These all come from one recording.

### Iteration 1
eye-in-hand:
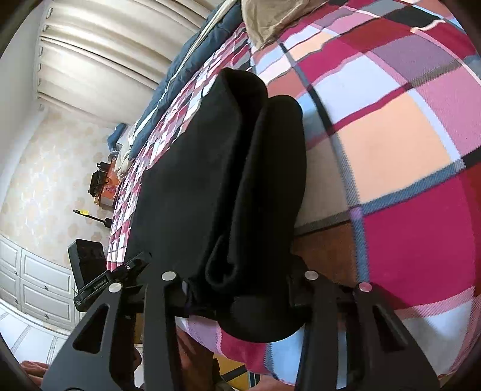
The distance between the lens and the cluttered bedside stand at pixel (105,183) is 1783 millimetres.
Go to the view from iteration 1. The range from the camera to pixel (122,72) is 1239 millimetres.

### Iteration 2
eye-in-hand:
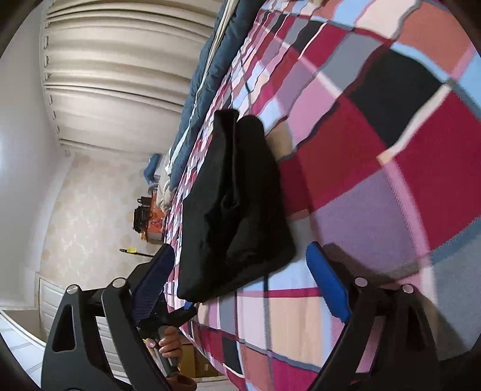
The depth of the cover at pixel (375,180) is 87 millimetres.
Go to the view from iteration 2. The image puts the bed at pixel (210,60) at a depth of 646 millimetres.
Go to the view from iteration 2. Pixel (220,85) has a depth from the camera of 702 millimetres.

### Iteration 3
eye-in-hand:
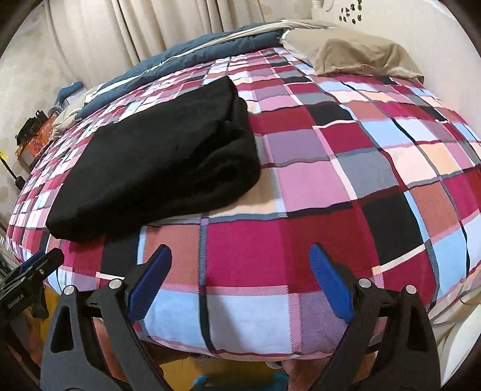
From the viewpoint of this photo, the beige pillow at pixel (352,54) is 310 millimetres away.
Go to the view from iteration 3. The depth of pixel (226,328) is 108 millimetres.
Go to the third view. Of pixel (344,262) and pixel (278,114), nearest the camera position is pixel (344,262).
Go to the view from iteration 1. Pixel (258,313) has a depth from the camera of 80 millimetres.
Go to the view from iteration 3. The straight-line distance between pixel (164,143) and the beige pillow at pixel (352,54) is 503 millimetres.
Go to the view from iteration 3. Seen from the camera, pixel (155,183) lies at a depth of 145 millimetres.
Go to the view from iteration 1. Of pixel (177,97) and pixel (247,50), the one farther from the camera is pixel (177,97).
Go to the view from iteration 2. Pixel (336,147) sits 121 millimetres from the camera.
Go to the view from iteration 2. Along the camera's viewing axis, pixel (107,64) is 1057 millimetres out.
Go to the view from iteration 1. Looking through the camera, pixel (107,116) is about 1774 millimetres away.
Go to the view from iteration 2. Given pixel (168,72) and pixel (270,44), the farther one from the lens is pixel (168,72).
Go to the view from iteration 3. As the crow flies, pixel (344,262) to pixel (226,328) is 100 millimetres.
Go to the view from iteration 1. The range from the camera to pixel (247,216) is 89 millimetres.
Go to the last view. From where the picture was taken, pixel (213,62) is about 660 millimetres away.
